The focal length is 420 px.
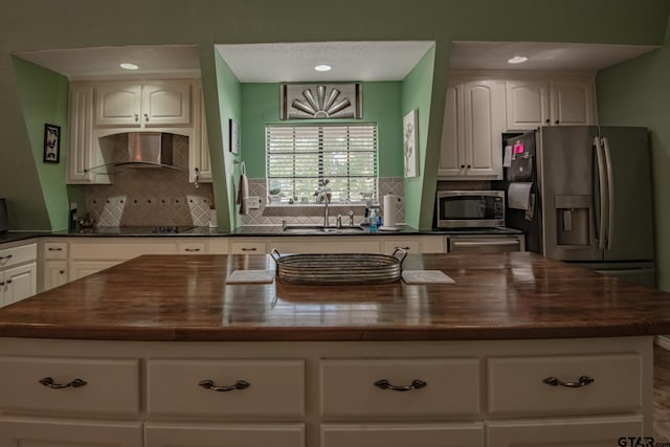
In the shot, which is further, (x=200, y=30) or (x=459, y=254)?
(x=200, y=30)

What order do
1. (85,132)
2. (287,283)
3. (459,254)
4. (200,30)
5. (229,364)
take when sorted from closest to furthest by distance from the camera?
(229,364), (287,283), (459,254), (200,30), (85,132)

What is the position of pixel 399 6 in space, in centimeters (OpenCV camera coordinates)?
(49, -165, 319)

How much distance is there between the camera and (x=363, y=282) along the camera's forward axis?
1.56 m

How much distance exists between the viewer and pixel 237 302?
1.33 m

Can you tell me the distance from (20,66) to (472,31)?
3.66 meters

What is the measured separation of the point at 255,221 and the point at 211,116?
1268 millimetres

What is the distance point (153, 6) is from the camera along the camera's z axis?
319 centimetres

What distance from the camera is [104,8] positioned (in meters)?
3.22

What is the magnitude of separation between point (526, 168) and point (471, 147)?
1.93 ft

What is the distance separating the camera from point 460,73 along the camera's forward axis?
3.97 m

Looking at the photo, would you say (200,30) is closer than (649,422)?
No

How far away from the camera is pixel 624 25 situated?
10.8ft

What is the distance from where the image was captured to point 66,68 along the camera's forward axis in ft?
12.4

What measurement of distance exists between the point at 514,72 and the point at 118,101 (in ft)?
12.5

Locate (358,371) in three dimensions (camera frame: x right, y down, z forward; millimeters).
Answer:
(61, 381, 1082)

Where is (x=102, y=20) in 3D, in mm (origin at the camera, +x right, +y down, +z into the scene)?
(-1796, -1566, 3230)

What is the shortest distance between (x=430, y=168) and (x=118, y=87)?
121 inches

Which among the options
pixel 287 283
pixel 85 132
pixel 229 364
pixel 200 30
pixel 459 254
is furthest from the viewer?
pixel 85 132

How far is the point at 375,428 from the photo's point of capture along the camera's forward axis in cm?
108

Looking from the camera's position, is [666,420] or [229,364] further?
[666,420]

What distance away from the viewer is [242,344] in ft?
3.59

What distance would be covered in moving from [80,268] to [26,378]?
2.92 metres
